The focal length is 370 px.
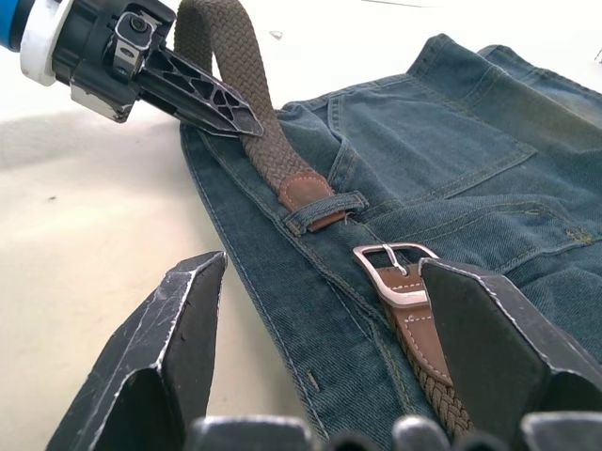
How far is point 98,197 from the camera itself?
20.1cm

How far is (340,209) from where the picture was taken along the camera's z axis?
8.09 inches

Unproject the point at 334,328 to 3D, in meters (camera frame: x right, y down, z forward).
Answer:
(0.014, 0.045, 0.162)

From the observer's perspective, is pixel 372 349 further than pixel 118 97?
No

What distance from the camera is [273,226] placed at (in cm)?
20.4

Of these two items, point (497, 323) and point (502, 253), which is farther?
point (502, 253)

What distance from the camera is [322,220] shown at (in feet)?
0.657

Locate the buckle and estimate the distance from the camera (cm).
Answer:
(395, 266), 18.2 cm

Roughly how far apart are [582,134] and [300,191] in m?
0.284

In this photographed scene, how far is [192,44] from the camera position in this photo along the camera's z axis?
0.777 ft

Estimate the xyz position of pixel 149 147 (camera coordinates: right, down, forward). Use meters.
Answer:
(-0.098, -0.050, 0.236)

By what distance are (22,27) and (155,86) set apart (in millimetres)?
66

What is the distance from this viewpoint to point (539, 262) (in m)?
0.208

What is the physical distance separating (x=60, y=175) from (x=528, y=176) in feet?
1.046

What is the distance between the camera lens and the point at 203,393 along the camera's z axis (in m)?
0.076

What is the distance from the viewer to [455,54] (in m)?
0.390

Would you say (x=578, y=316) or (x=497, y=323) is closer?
(x=497, y=323)

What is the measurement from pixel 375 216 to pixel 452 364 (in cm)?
14.0
